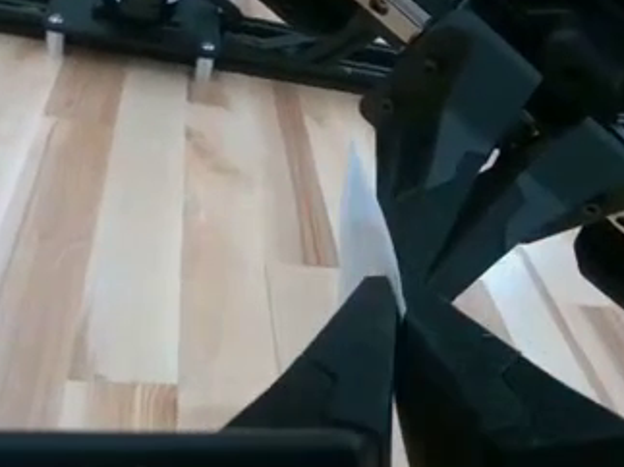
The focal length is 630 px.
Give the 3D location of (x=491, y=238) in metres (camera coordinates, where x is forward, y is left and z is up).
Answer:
(0.160, -0.046, -0.001)

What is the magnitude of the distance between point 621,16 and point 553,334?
232mm

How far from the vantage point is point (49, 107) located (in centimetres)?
40.1

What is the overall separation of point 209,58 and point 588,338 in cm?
32.4

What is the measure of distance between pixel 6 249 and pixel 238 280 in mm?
111

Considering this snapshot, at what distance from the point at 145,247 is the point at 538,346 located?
0.716 feet

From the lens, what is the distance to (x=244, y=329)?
0.30 meters

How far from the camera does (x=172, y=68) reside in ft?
1.58

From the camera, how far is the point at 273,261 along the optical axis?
34.3cm

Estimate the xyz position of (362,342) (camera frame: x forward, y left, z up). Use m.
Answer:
(0.080, -0.006, -0.014)

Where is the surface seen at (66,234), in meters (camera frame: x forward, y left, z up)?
(0.321, 0.124, 0.000)

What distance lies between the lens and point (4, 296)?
0.28m

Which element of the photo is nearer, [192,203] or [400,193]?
[400,193]

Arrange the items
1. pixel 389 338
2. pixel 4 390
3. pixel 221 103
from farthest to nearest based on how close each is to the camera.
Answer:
1. pixel 221 103
2. pixel 4 390
3. pixel 389 338

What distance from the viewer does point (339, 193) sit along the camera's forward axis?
40.9cm

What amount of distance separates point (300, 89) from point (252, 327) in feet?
0.85

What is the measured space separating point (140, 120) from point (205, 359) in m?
0.20

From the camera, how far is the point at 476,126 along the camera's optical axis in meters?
0.16

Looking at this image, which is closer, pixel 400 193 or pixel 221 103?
pixel 400 193

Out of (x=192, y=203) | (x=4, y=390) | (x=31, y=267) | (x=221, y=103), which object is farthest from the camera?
(x=221, y=103)

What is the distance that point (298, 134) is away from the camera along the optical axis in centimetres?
45.2

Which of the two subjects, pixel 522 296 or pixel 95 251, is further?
pixel 522 296

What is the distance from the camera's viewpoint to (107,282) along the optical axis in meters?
0.30
